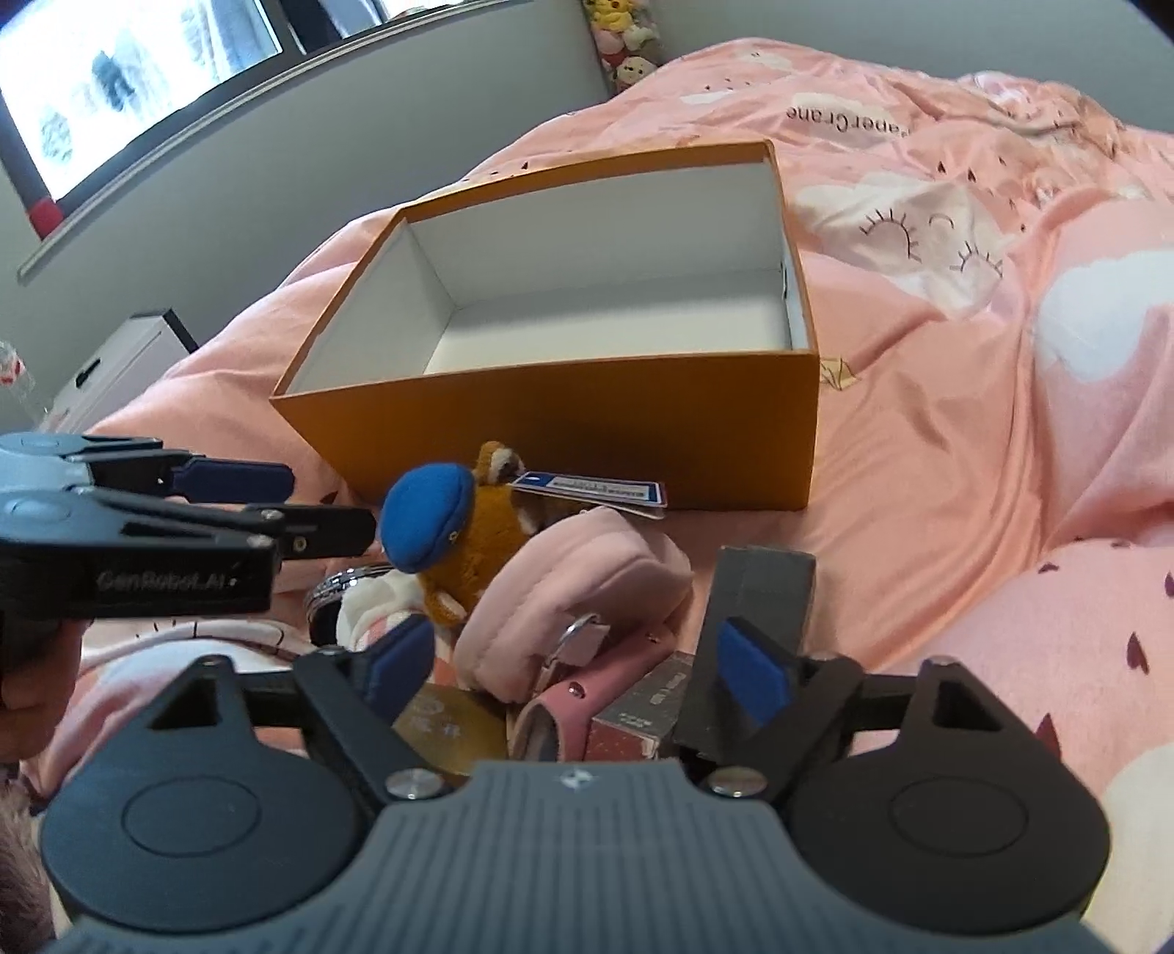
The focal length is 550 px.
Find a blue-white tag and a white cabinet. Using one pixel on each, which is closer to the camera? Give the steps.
Blue-white tag: pixel (594, 492), depth ≈ 20.9 cm
White cabinet: pixel (118, 366), depth ≈ 62.7 cm
Compare the depths: 20.9 < 62.7
Answer: blue-white tag
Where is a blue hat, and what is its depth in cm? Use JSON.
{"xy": [425, 516], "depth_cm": 20.0}
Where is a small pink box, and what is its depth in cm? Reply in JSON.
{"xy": [638, 720], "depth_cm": 17.7}
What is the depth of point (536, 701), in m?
0.182
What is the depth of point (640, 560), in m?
0.195
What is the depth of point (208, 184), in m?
1.017
